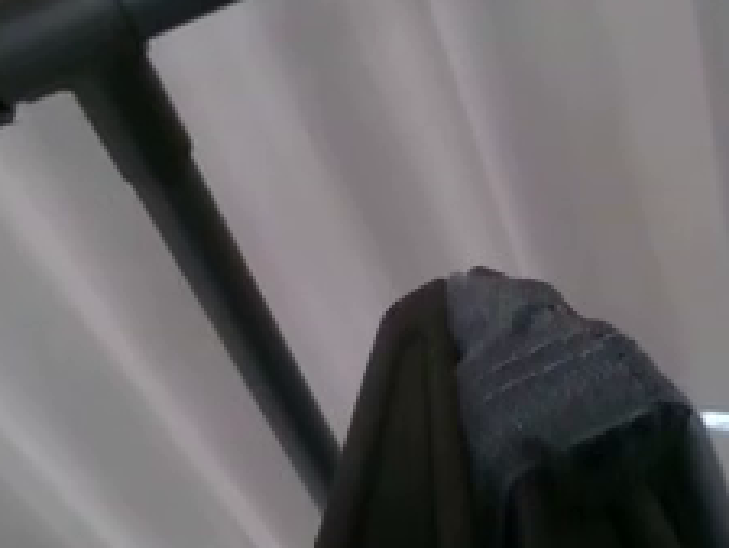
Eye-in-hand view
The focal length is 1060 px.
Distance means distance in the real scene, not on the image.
Q1. how far between point <604, 170> and point <691, 131>
A1. 10.0 centimetres

Q2. I'm wondering how far point <597, 76> is from point <458, 241>.
A2. 22.6 centimetres

Q3. Let me know the depth of point <691, 131>.
A3. 113.9 centimetres

Q4. How much is the distance from point <662, 202> to point <714, 270>?
A4. 13.2 centimetres

Q5. What distance separates point <597, 76> from the camera?
A5. 107.6 centimetres

Q6. does point <179, 406> sit further than 260 centimetres away from the lens
Answer yes or no.
A6. no

